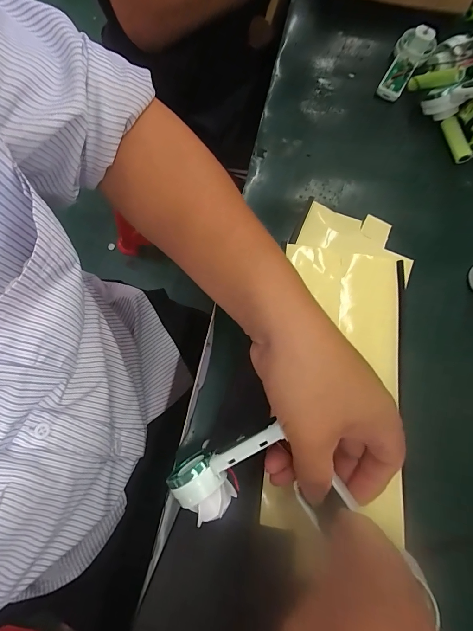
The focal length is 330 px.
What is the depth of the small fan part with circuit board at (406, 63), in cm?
36.8
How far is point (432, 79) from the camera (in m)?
0.342
